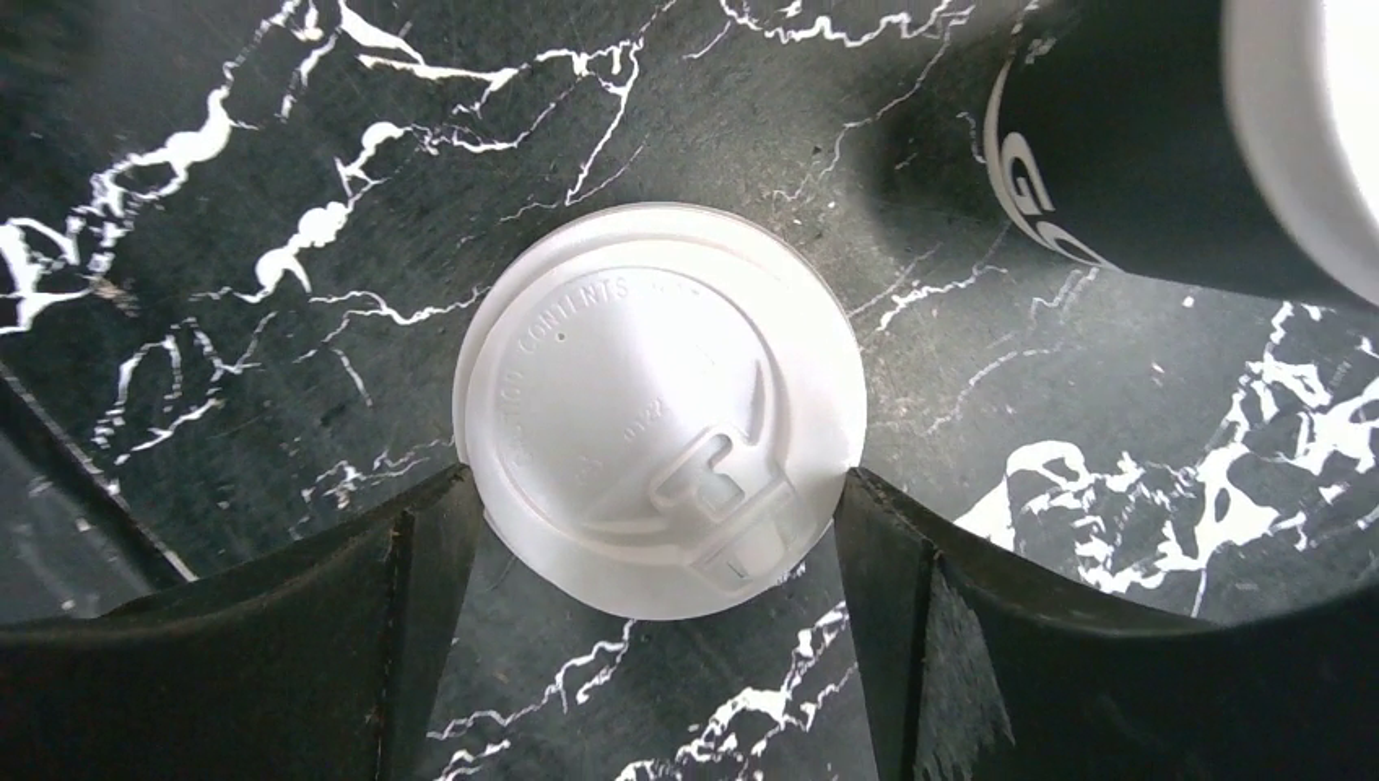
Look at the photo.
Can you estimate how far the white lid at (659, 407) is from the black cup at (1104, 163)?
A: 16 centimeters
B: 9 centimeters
B
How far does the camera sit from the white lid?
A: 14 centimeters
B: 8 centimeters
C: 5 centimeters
A
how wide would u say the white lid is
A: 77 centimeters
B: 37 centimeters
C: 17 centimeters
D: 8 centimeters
D
